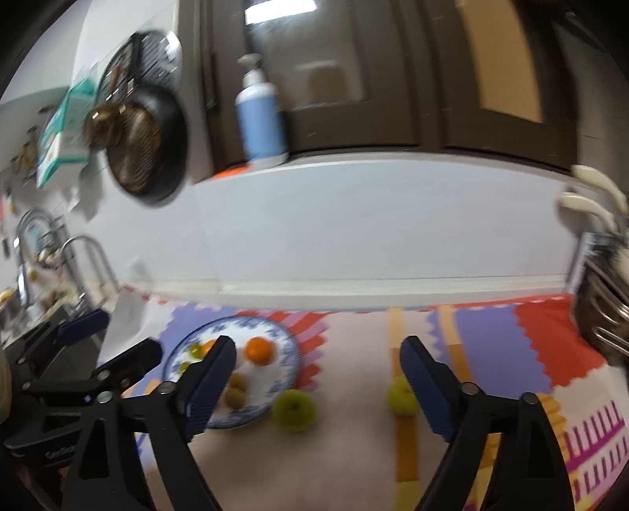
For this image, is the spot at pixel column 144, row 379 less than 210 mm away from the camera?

Nope.

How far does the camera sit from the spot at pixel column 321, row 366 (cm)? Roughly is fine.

32 cm.

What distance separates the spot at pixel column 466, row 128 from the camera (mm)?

287 mm.

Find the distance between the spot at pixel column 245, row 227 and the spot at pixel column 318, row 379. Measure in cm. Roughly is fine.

25 cm.

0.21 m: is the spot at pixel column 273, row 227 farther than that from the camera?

Yep.

